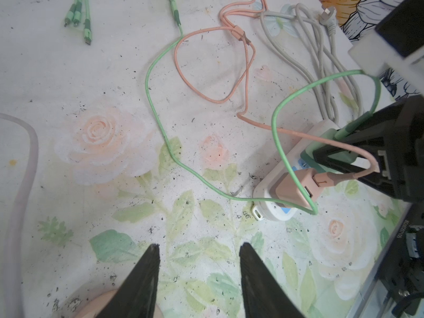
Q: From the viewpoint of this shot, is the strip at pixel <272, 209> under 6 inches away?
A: no
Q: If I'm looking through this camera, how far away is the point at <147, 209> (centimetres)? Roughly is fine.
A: 21 centimetres
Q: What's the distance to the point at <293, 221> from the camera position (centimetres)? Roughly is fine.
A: 27 centimetres
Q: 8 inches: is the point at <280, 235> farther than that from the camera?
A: yes
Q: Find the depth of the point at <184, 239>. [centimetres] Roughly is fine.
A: 22 centimetres
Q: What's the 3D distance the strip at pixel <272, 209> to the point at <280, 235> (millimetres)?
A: 53 millimetres
